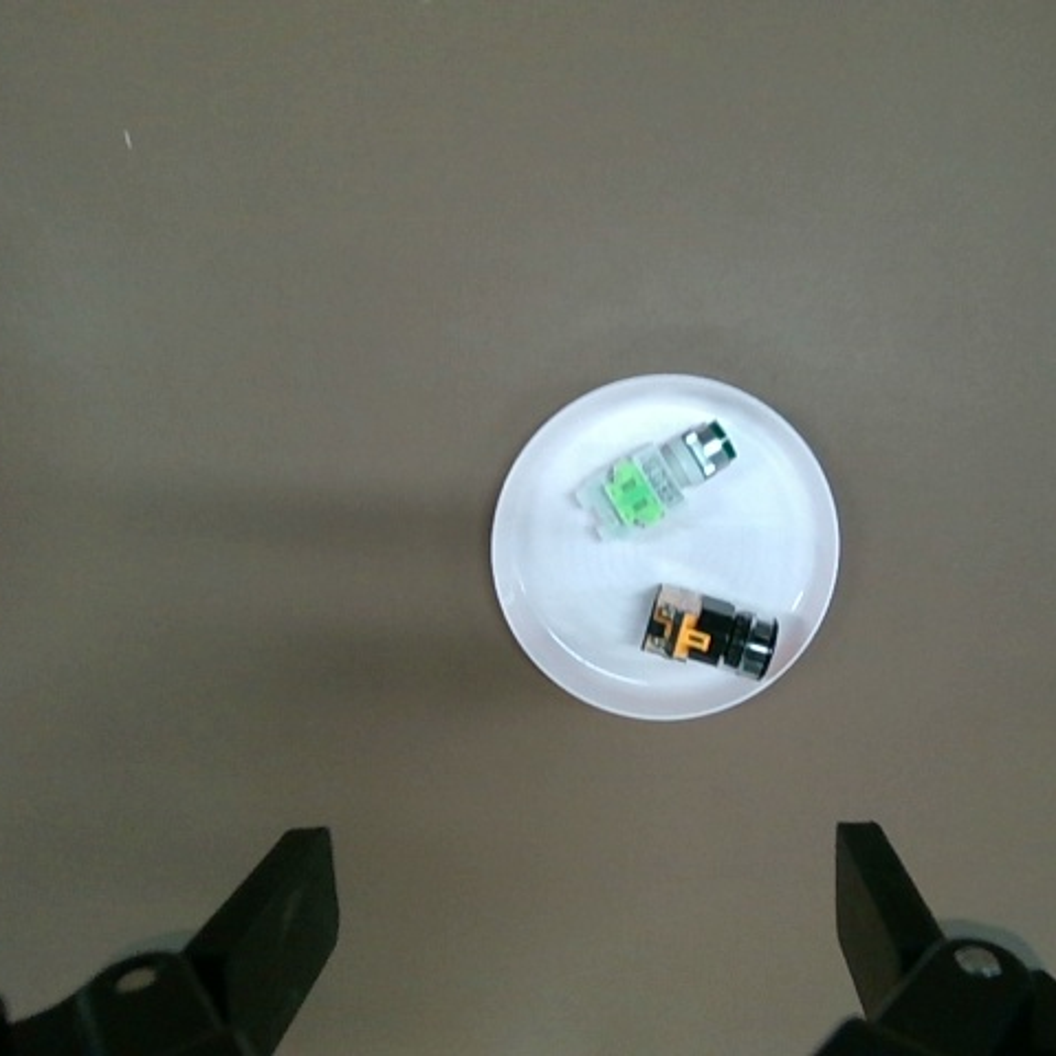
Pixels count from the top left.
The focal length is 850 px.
Would you mind estimating how wide the plate is? The plate measures 18.5 cm across.
depth of the plate From the lens, the plate is about 46.5 cm away.
